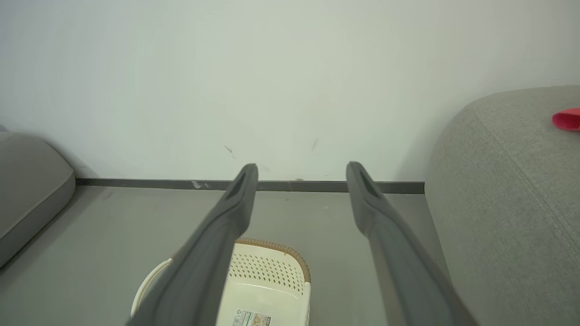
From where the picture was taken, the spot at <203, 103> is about 22.3 in away.
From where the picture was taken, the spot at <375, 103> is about 18.4 in away.
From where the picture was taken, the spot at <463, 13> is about 13.3 in away.
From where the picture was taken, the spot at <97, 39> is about 19.9 in away.
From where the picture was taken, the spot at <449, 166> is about 14.1 in away.
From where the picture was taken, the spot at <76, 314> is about 21.3 in away.
